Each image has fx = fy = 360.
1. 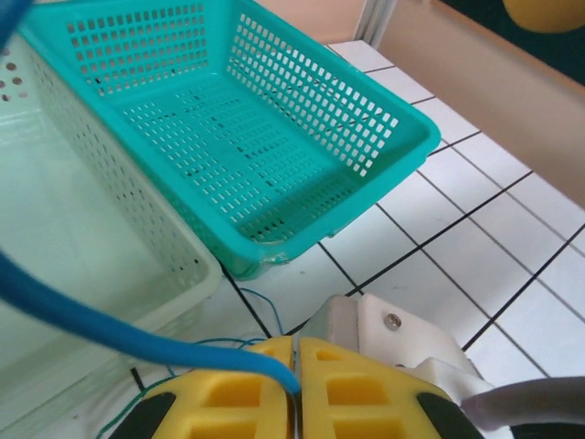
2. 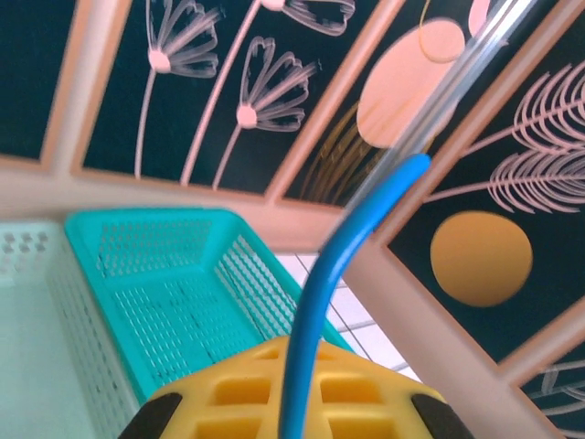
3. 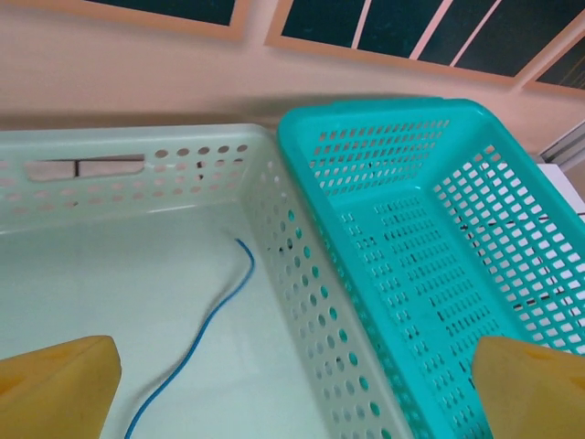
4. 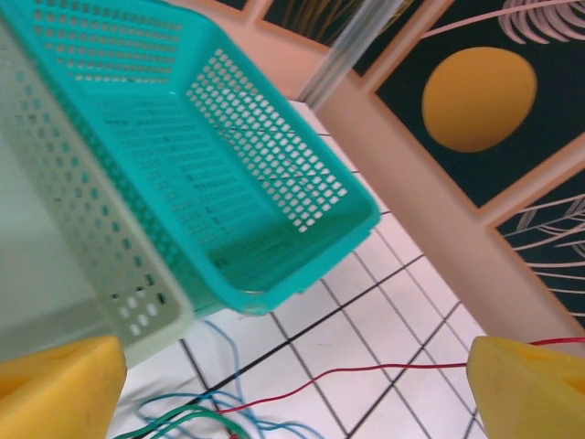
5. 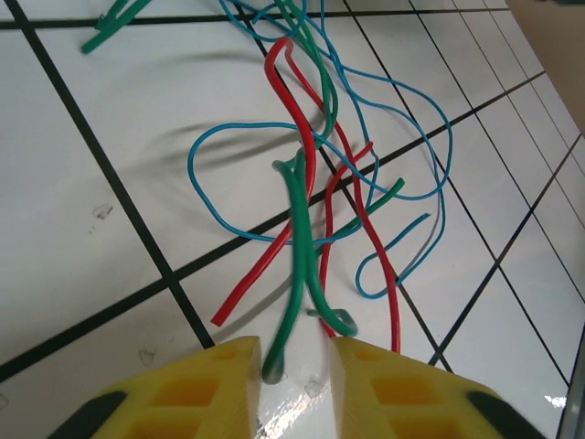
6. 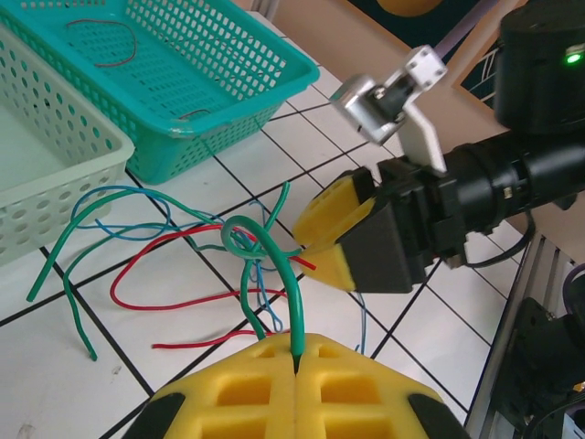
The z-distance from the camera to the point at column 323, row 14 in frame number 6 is 29 inches.
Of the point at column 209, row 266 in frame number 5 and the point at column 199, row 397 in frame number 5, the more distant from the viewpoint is the point at column 209, row 266 in frame number 5.
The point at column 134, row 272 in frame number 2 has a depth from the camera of 20 inches.
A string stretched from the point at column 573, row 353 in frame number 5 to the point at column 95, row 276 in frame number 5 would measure 13 inches.
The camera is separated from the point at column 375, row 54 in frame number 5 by 10 inches.
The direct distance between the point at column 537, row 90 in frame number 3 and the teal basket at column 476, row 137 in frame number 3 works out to 7 inches.
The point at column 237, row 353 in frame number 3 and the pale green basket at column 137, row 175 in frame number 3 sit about 6 inches from each other.
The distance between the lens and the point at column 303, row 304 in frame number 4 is 16 inches.
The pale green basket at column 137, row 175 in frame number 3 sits 10 inches from the camera.
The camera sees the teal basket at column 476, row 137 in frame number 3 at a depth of 15 inches.
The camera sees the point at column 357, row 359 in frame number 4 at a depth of 16 inches.
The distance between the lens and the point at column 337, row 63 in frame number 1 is 16 inches.
